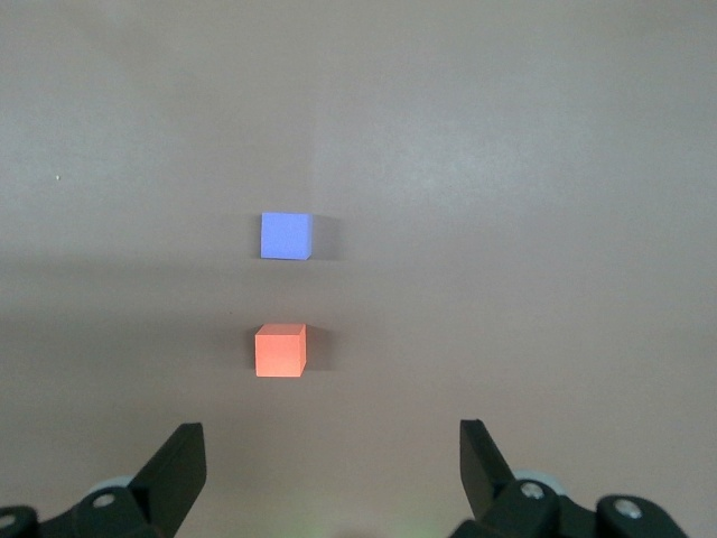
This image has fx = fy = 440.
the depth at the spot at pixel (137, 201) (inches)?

It's 24.6 inches away.

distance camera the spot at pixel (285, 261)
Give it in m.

Somewhere near 0.635 metres.

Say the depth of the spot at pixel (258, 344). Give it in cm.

Its depth is about 59.4 centimetres.

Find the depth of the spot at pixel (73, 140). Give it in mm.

I'd say 614 millimetres.

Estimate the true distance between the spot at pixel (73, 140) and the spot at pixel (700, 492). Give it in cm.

Roughly 108.4 centimetres.

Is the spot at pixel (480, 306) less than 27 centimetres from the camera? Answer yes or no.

No

